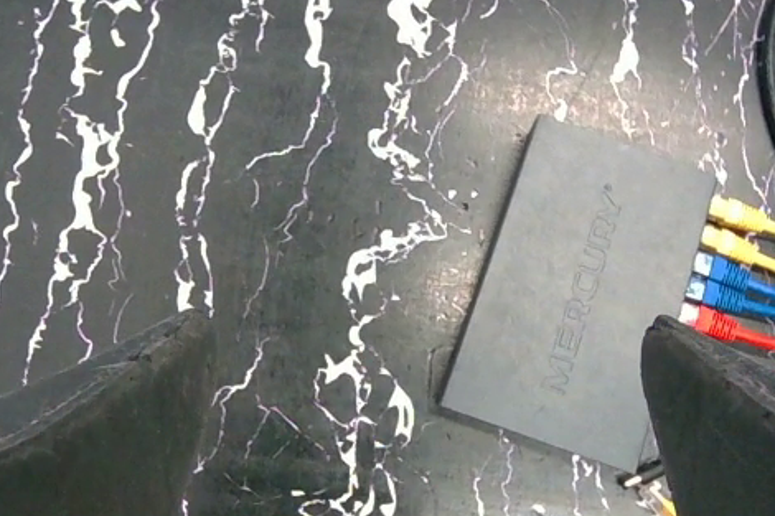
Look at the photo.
Prompt: What about the yellow plug at column 741, row 216, within 15 cm of the jaw tips?
[1] Yes [2] No
Response: 2

